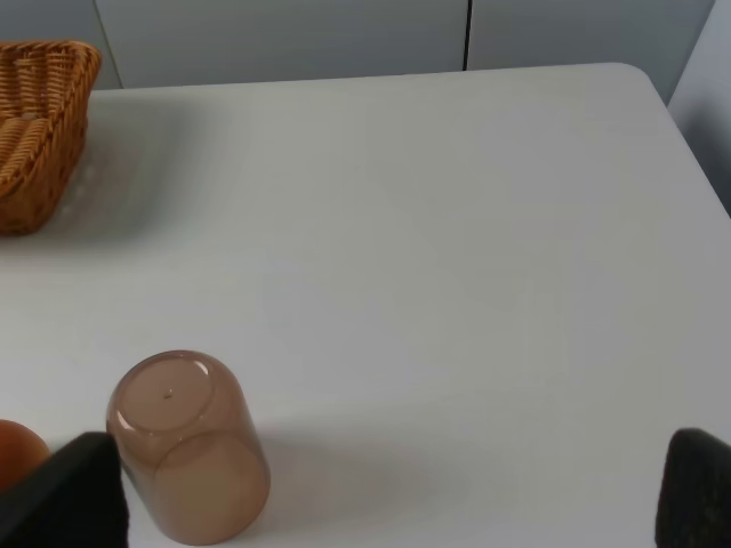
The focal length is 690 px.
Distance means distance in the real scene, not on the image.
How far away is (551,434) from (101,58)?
466 millimetres

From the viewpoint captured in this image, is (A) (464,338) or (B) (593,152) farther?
(B) (593,152)

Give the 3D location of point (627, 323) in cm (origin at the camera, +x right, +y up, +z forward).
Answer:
(17.1, -3.2, 46.3)

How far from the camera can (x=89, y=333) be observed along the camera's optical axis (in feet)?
1.540

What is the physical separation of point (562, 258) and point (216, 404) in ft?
0.954

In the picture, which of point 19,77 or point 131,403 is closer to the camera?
point 131,403

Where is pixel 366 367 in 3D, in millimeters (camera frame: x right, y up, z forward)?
(-1, -58, 443)

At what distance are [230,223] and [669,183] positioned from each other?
34.9 cm

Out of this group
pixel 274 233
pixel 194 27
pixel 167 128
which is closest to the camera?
pixel 274 233

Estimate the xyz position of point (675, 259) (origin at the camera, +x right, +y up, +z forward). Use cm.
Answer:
(21.9, 1.1, 50.1)

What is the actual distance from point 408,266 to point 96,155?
295mm

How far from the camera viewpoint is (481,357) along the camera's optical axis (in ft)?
1.461

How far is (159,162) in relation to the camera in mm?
591

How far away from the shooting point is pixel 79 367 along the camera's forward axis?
1.480 ft

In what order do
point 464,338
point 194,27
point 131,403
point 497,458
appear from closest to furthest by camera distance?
point 131,403 → point 497,458 → point 464,338 → point 194,27

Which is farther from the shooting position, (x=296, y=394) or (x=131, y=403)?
(x=296, y=394)

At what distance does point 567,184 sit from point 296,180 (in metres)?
0.219

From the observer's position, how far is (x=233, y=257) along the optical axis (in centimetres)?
51.3

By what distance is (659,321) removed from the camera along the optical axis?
18.23 inches

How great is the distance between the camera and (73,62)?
0.596 metres

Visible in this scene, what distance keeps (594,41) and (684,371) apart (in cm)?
42.3

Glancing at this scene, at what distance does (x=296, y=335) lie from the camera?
1.513 ft

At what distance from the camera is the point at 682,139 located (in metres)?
0.596
